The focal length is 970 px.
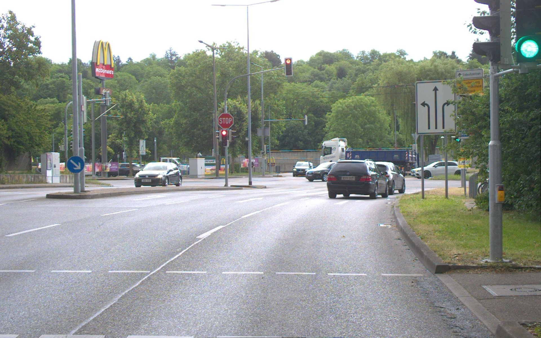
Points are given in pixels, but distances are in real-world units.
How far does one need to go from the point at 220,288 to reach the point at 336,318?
2.11 metres

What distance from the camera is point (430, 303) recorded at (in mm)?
9899

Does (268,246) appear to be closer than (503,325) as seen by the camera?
No

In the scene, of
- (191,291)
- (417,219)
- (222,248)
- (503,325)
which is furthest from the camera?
(417,219)

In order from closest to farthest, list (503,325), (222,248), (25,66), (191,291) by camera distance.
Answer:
1. (503,325)
2. (191,291)
3. (222,248)
4. (25,66)

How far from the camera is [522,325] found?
832cm

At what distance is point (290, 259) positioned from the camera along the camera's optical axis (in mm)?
13676

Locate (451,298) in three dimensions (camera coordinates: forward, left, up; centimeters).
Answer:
(1011, -191, -138)

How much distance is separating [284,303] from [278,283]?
4.67 feet

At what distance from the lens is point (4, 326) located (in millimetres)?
8225

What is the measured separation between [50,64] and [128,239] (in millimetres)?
44674

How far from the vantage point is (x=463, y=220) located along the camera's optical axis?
65.5 ft

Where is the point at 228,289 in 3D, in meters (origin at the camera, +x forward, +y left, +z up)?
(10.76, 0.45, -1.37)

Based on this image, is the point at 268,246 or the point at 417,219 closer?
the point at 268,246

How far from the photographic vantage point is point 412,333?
8177mm

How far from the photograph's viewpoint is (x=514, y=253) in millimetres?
12844

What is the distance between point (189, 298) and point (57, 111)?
48762mm

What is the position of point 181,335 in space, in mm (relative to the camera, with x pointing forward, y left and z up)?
(8040, 723, -1402)

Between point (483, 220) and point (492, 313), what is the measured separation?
1120 cm

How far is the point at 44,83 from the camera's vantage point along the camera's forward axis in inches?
2365

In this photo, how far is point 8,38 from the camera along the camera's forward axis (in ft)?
189

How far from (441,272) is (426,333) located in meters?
3.78

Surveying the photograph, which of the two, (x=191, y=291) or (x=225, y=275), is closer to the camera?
(x=191, y=291)
